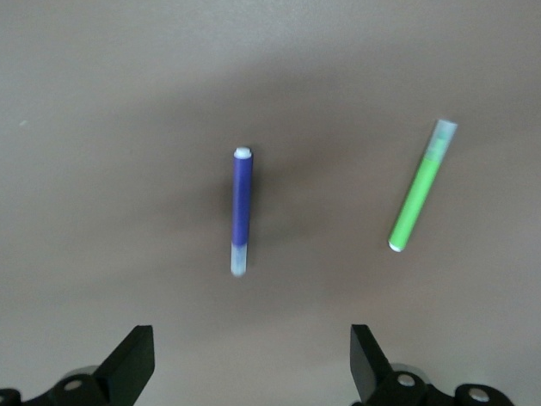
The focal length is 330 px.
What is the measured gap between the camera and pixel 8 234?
325mm

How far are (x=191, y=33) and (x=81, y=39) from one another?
83mm

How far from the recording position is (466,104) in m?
0.280

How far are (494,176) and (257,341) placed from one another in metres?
0.311

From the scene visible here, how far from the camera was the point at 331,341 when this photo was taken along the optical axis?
1.322 feet

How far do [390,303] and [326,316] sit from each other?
2.92 inches

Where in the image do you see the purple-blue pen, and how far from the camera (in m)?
[241, 212], 0.314 m

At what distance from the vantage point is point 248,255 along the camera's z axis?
1.127 feet

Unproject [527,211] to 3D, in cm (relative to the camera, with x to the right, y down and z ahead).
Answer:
(25.8, 0.8, 32.8)

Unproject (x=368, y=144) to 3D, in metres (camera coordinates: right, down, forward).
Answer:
(0.087, -0.051, 0.295)

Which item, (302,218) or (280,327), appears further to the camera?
(280,327)

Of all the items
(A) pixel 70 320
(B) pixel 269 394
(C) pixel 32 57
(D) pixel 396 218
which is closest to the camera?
(C) pixel 32 57

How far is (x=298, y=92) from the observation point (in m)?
0.273

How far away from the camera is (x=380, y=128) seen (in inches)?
11.34

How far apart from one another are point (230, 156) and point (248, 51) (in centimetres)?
8.8

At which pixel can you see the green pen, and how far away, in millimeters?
(419, 193), 305 millimeters

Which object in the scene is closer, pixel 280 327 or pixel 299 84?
pixel 299 84

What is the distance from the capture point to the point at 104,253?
338 mm

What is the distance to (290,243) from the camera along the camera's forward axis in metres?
0.339
